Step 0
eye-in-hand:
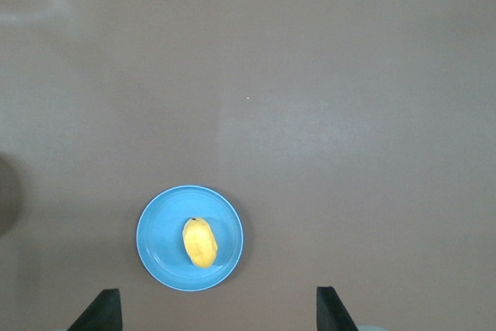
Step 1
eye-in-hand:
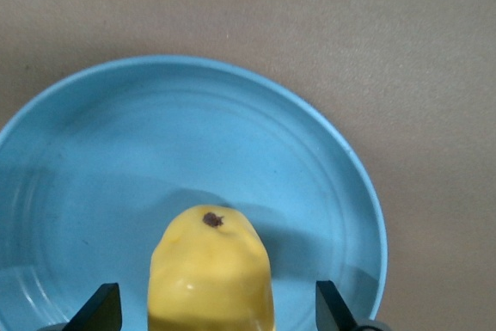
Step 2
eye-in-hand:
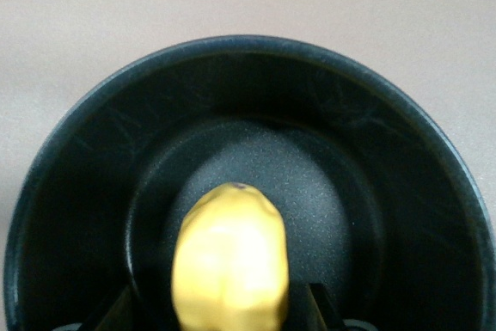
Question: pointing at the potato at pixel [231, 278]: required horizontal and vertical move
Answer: Centering the claw on the potato at pixel [231, 278] means moving it 7 mm right and 16 mm up.

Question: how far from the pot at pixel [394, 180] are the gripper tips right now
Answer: The straight-line distance between the gripper tips and the pot at pixel [394, 180] is 101 mm.

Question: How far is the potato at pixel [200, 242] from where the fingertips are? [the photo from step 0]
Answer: Straight-line range from the fingertips to the potato at pixel [200, 242]: 415 mm.

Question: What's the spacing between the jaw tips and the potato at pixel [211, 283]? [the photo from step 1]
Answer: The distance from the fingertips to the potato at pixel [211, 283] is 52 mm.

